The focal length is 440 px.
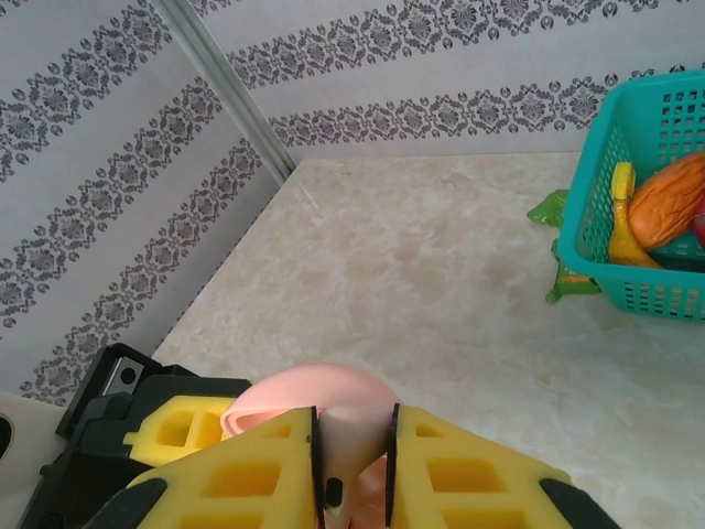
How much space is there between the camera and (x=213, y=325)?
26.61 inches

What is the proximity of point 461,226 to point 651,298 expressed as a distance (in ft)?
0.838

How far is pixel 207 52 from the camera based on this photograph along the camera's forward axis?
2.434 feet

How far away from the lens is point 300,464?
0.067 metres

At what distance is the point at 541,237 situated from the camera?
50.9 cm

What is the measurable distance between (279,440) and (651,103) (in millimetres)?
535

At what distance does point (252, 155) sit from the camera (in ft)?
2.848

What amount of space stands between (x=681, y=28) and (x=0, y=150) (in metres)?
0.794

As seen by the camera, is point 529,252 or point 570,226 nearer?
point 570,226

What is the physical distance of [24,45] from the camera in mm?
563

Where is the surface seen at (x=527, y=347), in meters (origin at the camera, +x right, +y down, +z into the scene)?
(0.175, 0.079, 0.433)

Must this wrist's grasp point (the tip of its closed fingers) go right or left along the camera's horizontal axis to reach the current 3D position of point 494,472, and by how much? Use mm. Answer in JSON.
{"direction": "right", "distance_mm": 21}

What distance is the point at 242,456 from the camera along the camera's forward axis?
70mm

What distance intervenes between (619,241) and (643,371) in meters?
0.118

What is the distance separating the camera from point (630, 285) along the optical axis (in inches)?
13.91

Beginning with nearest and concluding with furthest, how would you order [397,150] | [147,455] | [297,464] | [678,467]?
[297,464], [147,455], [678,467], [397,150]

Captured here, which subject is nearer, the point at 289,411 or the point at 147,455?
the point at 289,411

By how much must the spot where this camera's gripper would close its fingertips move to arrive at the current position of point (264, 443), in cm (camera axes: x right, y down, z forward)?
(-1.6, -0.5, -1.9)

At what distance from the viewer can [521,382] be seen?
1.356 ft

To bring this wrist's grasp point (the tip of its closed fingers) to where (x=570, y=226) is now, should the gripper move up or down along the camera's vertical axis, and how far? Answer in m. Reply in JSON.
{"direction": "up", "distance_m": 0.072}

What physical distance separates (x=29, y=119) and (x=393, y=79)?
503mm

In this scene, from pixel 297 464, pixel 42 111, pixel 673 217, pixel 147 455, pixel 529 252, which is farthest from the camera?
pixel 42 111

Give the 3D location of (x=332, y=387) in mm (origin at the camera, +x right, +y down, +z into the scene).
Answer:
(-5, 27, 99)

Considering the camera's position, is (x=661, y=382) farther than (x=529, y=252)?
No

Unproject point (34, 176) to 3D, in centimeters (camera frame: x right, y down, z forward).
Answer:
(-43.8, -12.7, 59.1)

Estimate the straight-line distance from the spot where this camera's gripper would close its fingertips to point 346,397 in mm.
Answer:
8

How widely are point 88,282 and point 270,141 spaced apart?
42.0 centimetres
